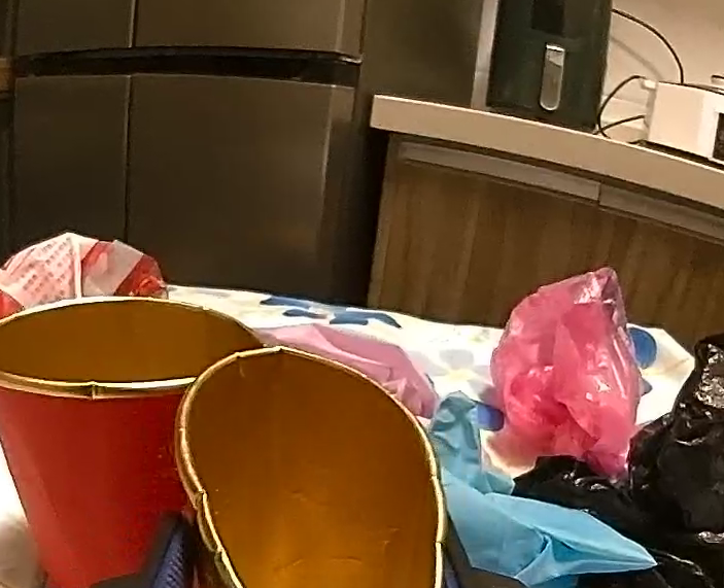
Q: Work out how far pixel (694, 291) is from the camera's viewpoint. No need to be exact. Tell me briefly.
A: Around 31 inches.
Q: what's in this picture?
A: two paper cups with gold insides sit in front of crumpled plastic bags on a patterned tablecloth in a kitchen.
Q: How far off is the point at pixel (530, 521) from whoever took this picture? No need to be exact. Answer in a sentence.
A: Its depth is about 6 inches.
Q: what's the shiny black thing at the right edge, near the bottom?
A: a crumpled black plastic bag
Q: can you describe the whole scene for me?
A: it's a kitchen with a table covered in a white cloth with a blue flower-like pattern. paper cups with gold insides are up close, with crumpled plastic bags in pink, blue, black and red-and-white around them. behind the table there's a dark fridge-like cabinet and a counter with appliances on it.
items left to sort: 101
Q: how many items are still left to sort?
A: there are 101 items left to sort.
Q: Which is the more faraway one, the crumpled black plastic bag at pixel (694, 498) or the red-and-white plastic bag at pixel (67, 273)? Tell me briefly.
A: Farther: the red-and-white plastic bag
